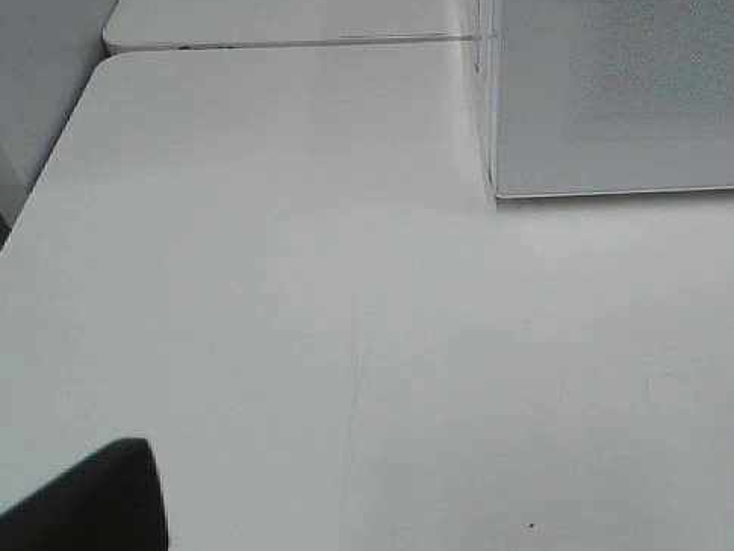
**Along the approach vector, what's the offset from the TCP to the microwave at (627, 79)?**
approximately 37.3 cm

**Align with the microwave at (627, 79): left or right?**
right

